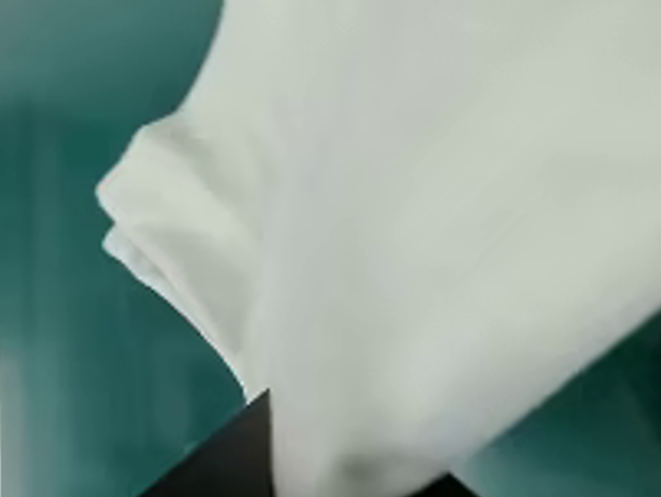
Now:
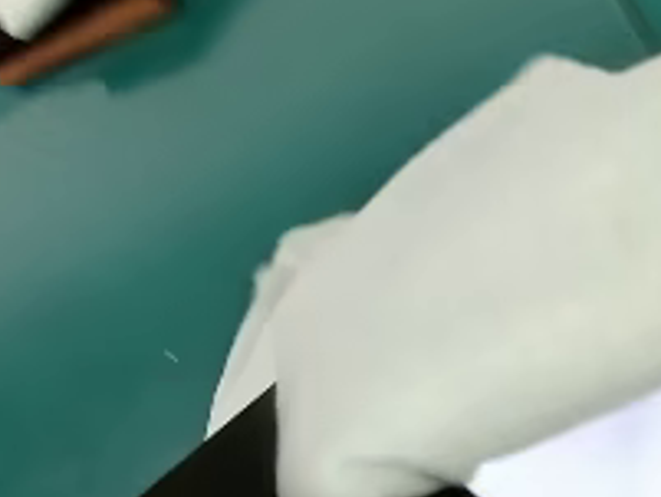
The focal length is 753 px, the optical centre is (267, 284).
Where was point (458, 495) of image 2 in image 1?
on the gripper
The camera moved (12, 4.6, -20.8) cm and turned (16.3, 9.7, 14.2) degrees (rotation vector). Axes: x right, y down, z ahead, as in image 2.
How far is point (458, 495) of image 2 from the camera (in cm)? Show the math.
Same point in image 1: it moves with the camera, so can't triangulate
Estimated depth ≈ 11.0 cm
